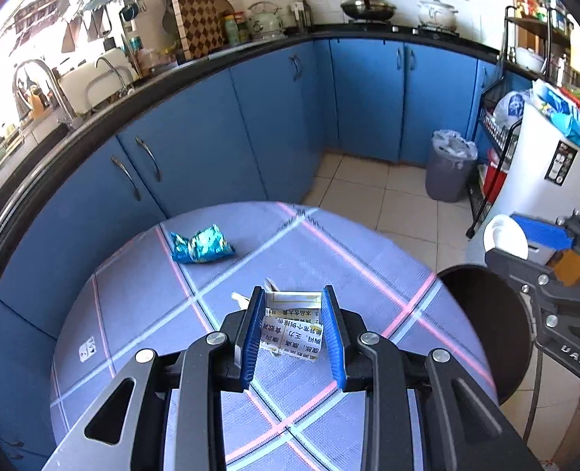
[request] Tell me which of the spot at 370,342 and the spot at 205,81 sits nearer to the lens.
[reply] the spot at 370,342
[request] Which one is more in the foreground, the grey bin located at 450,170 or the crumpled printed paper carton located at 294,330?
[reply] the crumpled printed paper carton
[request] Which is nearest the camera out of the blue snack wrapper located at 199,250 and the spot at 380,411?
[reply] the spot at 380,411
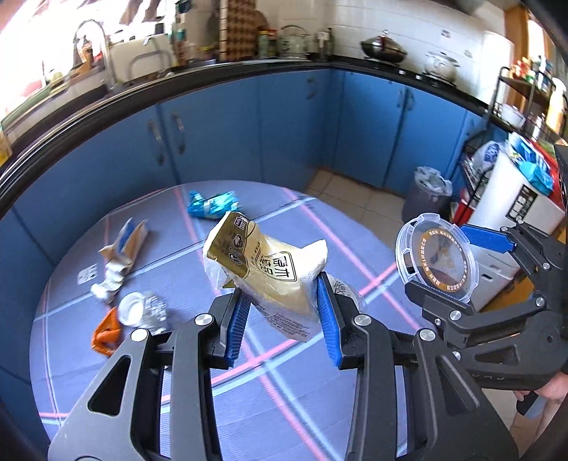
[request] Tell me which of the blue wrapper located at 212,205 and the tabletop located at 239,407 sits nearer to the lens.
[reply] the tabletop
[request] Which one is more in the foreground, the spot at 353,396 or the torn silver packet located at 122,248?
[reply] the spot at 353,396
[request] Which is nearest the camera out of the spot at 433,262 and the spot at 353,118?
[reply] the spot at 433,262
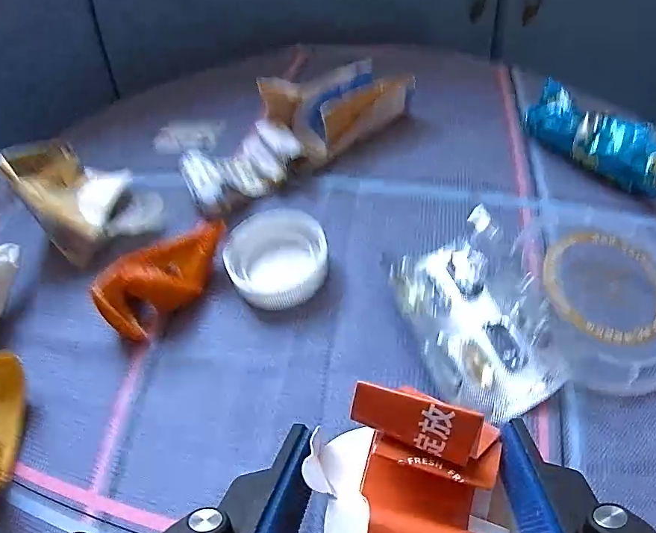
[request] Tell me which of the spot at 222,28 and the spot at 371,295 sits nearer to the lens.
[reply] the spot at 371,295
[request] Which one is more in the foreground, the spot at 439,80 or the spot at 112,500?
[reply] the spot at 112,500
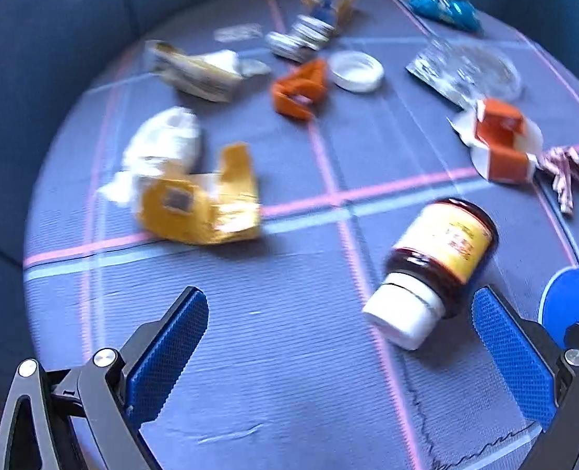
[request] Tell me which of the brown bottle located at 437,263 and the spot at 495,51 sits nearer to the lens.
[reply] the brown bottle located at 437,263
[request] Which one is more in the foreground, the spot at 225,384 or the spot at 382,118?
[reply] the spot at 225,384
